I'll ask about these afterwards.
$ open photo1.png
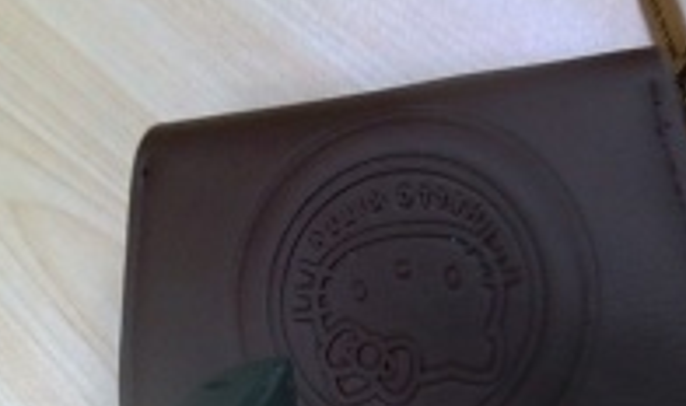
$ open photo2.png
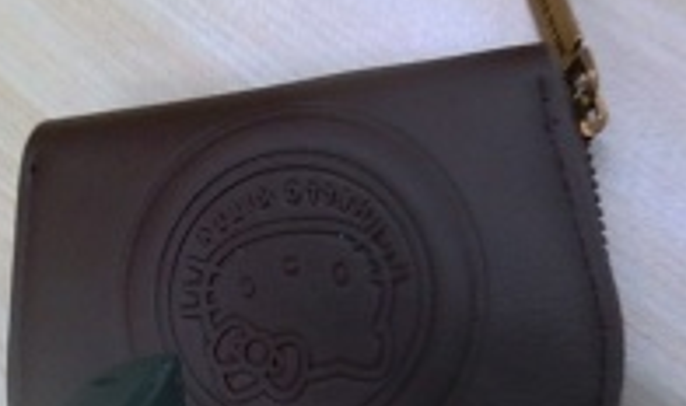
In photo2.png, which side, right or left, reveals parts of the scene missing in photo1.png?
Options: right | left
right
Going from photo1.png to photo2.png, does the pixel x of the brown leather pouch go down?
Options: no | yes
yes
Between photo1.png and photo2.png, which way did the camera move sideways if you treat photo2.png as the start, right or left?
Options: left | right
left
